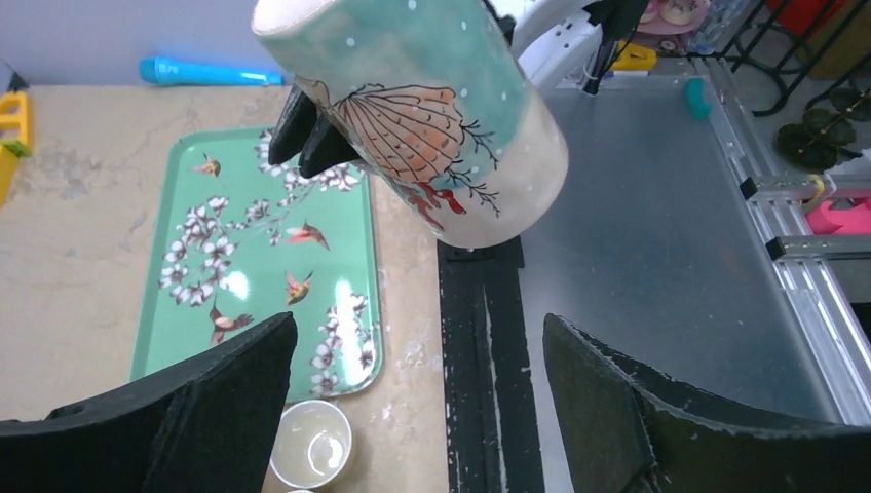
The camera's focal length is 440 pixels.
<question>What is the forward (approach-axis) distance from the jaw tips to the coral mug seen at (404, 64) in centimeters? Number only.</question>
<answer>7.2</answer>
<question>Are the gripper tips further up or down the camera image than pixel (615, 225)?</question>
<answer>down</answer>
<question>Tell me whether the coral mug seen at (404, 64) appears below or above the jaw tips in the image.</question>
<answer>above</answer>
